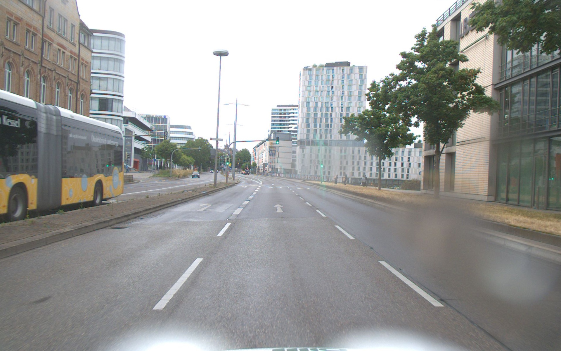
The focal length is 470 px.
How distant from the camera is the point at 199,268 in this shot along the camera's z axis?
7.66 metres

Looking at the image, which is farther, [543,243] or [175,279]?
[543,243]

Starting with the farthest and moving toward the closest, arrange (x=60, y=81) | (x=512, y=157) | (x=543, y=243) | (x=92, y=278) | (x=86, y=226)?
(x=60, y=81), (x=512, y=157), (x=86, y=226), (x=543, y=243), (x=92, y=278)

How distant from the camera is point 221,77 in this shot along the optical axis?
147 feet

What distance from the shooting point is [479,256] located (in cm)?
933

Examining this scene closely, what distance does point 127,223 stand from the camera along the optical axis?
14.1m

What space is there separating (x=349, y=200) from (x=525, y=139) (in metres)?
11.3

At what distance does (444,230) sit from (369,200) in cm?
1141

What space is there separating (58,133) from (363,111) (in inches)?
1214

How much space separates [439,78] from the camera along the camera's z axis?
25866mm

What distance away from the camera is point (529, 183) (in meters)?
29.2

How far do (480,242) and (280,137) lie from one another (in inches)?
1997

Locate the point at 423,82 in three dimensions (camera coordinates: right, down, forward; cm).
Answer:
(734, -458, 2507)

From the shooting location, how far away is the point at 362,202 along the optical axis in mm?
27591

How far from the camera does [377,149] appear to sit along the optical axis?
42.8 m

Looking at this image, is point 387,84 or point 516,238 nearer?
point 516,238

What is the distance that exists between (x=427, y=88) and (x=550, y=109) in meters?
7.14

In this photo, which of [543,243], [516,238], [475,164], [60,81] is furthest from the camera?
[60,81]

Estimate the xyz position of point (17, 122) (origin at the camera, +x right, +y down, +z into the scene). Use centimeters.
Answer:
(-707, -127, 1246)

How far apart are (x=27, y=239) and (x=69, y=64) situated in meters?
43.4

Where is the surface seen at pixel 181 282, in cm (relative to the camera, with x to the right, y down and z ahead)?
(-147, 149, 667)

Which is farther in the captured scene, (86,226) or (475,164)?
(475,164)

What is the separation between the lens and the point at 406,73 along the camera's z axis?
2841 centimetres
